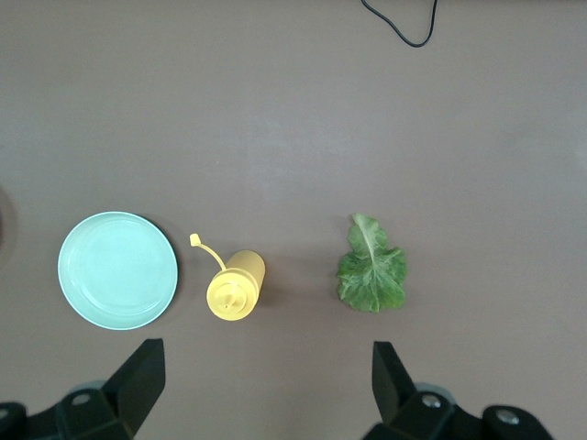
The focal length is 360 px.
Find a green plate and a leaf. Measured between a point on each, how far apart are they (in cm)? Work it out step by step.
Green plate: pixel (116, 268), depth ~ 59.6 cm
Leaf: pixel (371, 272), depth ~ 58.2 cm
Difference in the image plane ~ 42.7 cm
Depth difference = 59.6 - 58.2 = 1.4 cm
Distance = sqrt(difference in the image plane**2 + depth difference**2) = sqrt(42.7**2 + 1.4**2) = 42.7 cm
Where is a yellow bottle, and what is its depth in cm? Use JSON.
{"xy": [235, 288], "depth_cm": 43.2}
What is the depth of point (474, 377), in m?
0.612
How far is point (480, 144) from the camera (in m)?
0.578
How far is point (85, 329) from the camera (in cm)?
61.5
